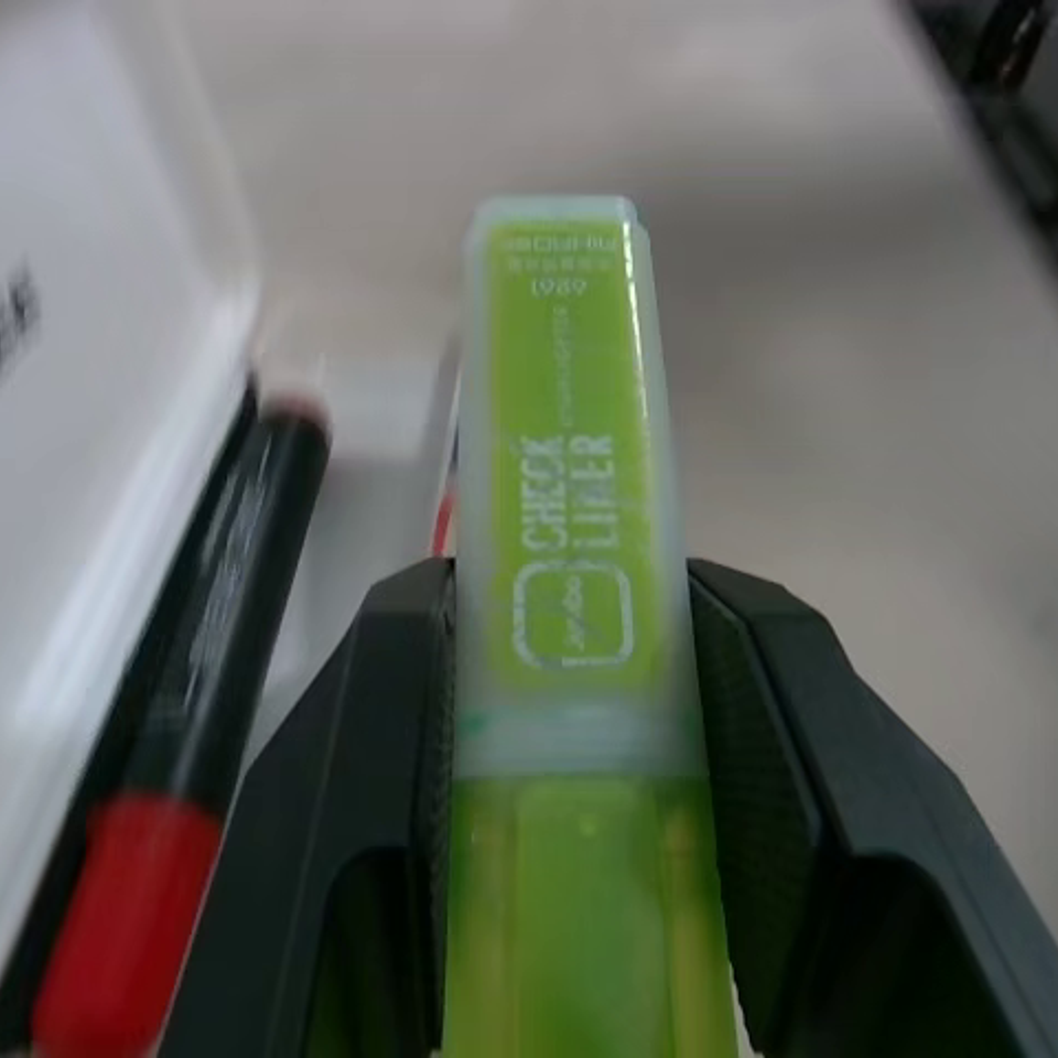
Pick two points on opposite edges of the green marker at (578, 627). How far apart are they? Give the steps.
Real span ≈ 2.2 cm
Opposite edges: (457, 627), (691, 627)
Span in the image = 691 - 457 = 234 px
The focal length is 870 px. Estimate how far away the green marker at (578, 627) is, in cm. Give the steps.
Distance from the camera = focal length × real span / span in the image = 870 × 2.2 / 234 = 8.2 cm
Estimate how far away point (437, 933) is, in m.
0.07
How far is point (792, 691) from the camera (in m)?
0.07
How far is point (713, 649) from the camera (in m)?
0.08
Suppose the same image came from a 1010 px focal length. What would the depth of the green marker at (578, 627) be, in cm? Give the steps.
Distance from the camera = focal length × real span / span in the image = 1010 × 2.2 / 234 = 9.5 cm
